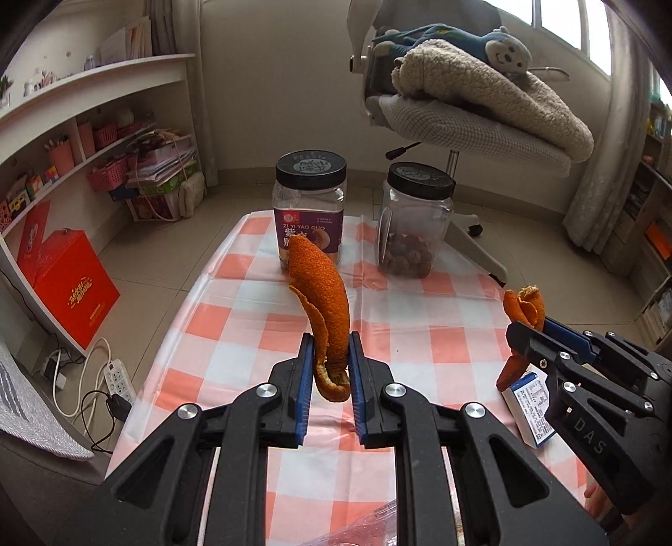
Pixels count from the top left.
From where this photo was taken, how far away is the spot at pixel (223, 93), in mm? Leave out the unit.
893
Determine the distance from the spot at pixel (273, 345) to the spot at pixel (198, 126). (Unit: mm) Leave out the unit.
1146
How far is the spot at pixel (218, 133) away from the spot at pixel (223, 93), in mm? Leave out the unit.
215
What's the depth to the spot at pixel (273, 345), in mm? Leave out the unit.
313
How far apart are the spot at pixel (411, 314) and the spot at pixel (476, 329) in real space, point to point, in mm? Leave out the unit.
102
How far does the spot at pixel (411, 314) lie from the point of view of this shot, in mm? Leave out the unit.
348
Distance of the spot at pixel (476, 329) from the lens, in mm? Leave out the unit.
328
